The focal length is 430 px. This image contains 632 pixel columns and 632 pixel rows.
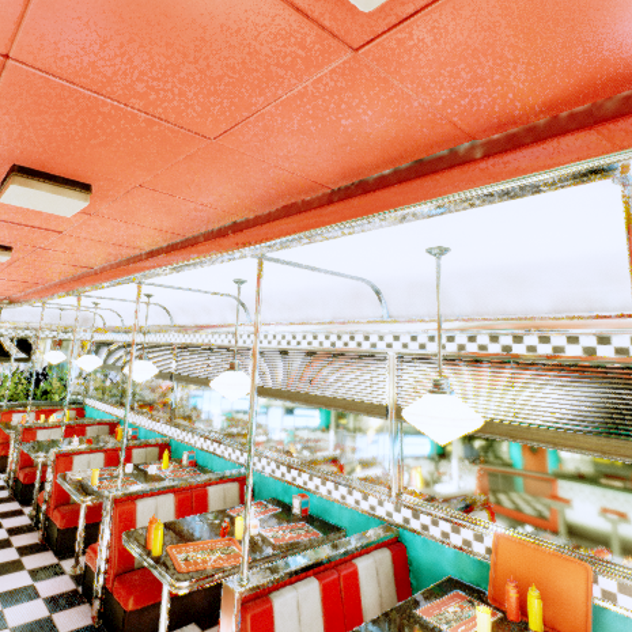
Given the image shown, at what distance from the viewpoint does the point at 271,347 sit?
5.15 metres

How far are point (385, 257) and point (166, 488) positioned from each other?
3.29m

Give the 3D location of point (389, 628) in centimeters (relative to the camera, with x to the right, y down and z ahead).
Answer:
(40, 180, 280)

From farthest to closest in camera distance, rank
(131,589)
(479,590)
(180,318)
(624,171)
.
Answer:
(180,318)
(131,589)
(479,590)
(624,171)

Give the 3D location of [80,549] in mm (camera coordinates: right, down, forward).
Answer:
(-2604, 2538, 4817)

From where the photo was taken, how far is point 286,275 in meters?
3.70

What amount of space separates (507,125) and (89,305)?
7.49 meters

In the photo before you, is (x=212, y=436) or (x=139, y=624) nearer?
(x=139, y=624)

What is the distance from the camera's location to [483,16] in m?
0.95

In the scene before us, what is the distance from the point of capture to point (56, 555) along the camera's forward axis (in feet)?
16.7

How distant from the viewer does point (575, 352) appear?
10.1 ft

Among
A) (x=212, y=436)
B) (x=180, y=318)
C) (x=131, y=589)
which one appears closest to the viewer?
(x=131, y=589)

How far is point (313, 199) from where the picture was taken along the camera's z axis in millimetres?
2087

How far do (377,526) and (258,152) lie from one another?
137 inches

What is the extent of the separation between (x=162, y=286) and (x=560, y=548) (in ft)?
12.8

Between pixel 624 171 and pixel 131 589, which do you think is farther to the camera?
pixel 131 589

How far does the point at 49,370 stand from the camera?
9.39m

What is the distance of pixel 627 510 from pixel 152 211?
3.27 metres

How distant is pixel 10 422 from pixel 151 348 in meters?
3.32

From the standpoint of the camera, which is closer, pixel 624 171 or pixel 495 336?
pixel 624 171

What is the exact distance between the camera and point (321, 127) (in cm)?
143

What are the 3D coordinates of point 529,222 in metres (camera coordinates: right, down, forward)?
(0.98, -0.45, 2.10)

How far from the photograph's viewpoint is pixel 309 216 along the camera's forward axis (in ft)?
6.71
